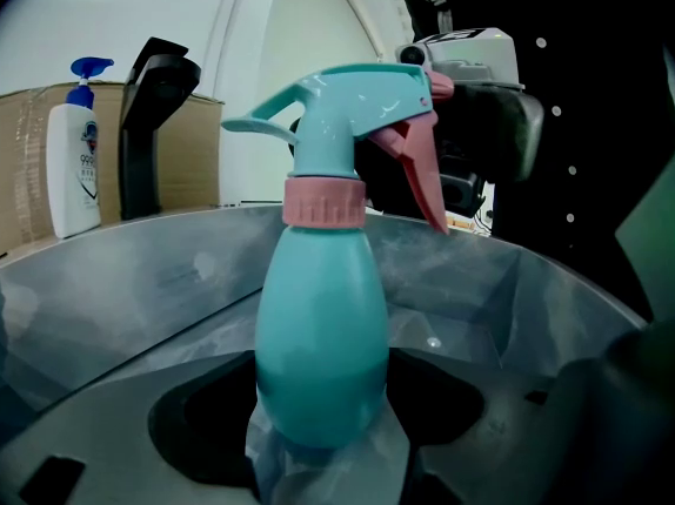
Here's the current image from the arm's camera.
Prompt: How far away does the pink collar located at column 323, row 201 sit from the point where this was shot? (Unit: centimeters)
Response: 6 centimeters.

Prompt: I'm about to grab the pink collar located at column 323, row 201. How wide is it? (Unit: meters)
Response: It's about 0.02 meters across.

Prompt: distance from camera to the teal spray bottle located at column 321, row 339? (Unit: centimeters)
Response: About 6 centimeters.

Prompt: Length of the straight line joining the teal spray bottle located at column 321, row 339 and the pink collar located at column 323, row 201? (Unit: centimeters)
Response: Looks like 5 centimeters.

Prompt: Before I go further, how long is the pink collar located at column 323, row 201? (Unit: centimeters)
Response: Around 3 centimeters, longest side.

